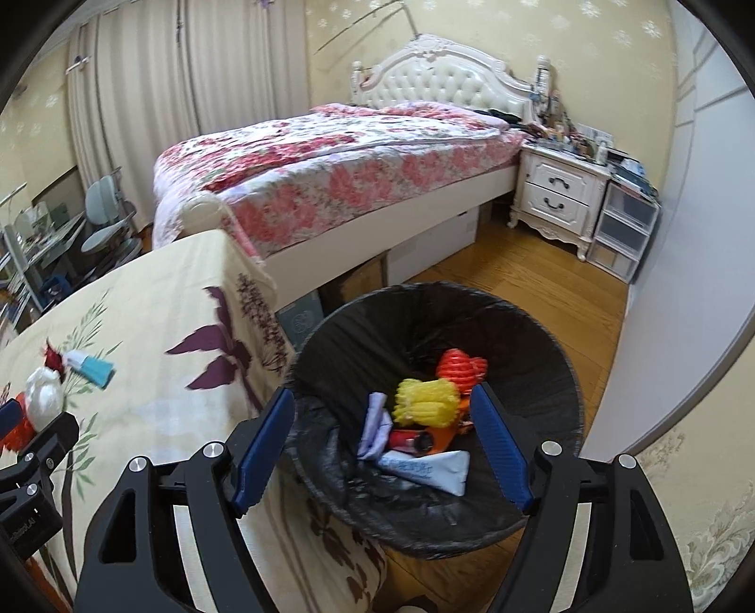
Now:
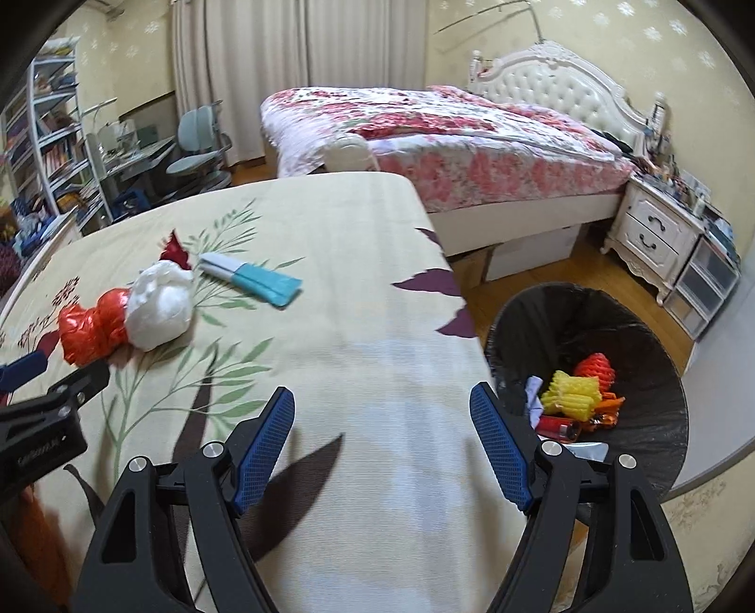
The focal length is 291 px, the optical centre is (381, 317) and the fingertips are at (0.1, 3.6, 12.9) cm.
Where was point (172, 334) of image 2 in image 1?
[50, 419]
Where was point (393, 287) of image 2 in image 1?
[166, 354]
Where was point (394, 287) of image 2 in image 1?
[166, 354]
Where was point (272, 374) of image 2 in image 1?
[97, 438]
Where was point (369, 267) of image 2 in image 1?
[157, 339]
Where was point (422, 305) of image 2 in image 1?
[182, 366]
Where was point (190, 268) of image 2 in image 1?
[62, 366]
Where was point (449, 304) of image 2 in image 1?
[204, 360]
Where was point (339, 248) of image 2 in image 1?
[143, 326]
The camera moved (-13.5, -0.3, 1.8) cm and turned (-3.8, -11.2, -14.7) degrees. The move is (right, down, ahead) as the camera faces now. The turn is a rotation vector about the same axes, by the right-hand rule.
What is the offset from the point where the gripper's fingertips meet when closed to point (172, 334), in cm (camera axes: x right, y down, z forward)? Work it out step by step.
Match in image 1: (50, 419)
Lens distortion: too large to triangulate
Estimated depth: about 14.1 cm
Right of the camera: about -12.5 cm
Down from the camera: about 1.0 cm
From the fingertips = (right, down, depth) - fingertips = (-12.5, 1.0, 14.1) - (0.1, 3.6, 12.9) = (-12.6, -2.6, 1.2) cm
Would the fingertips close on that exact spot? no
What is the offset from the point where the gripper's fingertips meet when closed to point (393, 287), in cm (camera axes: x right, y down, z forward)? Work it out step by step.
Match in image 1: (166, 354)
Lens distortion: too large to triangulate
Estimated depth: about 18.8 cm
Right of the camera = (x - centre x) * depth / focal length = (393 - 381) * 18.8 / 291 = 0.8 cm
Down from the camera = (y - centre y) * depth / focal length = (287 - 317) * 18.8 / 291 = -1.9 cm
From the fingertips = (right, down, depth) - fingertips = (0.8, -1.9, 18.8) - (0.1, 3.6, 12.9) = (0.7, -5.5, 5.9) cm
Would the fingertips close on that exact spot? no
